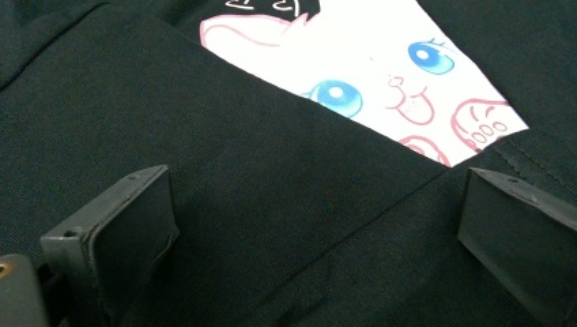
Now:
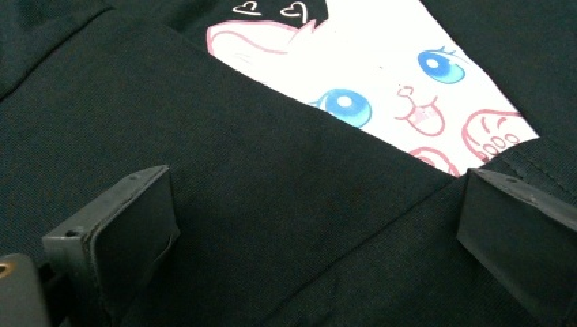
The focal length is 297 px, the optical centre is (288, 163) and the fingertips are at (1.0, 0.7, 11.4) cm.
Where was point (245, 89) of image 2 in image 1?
[239, 81]
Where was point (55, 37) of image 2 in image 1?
[50, 31]
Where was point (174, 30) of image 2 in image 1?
[169, 24]
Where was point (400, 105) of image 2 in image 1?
[391, 95]
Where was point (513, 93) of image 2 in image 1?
[501, 82]
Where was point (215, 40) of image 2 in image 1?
[208, 33]
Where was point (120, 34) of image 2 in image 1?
[115, 28]
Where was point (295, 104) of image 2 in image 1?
[288, 95]
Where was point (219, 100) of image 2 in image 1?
[214, 92]
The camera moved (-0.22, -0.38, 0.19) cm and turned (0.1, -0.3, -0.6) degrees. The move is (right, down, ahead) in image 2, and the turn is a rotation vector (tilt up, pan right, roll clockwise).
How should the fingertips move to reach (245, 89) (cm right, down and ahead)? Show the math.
In image 1: (239, 81)
Lens distortion: small
Without the rotation = (239, 81) rotated by (-0.1, 0.3, 0.6) degrees = (241, 81)
Disparity in y = 81 - 89 = -8 px, too small to triangulate
Depth by eye ~ 11.4 cm
Right of the camera = (x - centre x) * depth / focal length = (245 - 288) * 11.4 / 297 = -1.7 cm
Down from the camera = (y - centre y) * depth / focal length = (89 - 163) * 11.4 / 297 = -2.8 cm
From the fingertips = (right, down, depth) - fingertips = (-1.7, -2.8, 11.4) - (1.0, 0.7, 11.4) = (-2.7, -3.5, 0.0) cm
Between the fingers? no
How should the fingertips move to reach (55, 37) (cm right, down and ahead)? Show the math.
In image 1: (50, 31)
Lens distortion: small
Without the rotation = (50, 31) rotated by (-0.1, 0.3, 0.6) degrees = (54, 30)
Disparity in y = 30 - 37 = -7 px, too small to triangulate
Depth by eye ~ 12.7 cm
Right of the camera ~ -10.1 cm
Down from the camera ~ -5.5 cm
From the fingertips = (right, down, depth) - fingertips = (-10.1, -5.5, 12.7) - (1.0, 0.7, 11.4) = (-11.1, -6.2, 1.3) cm
Between the fingers? no
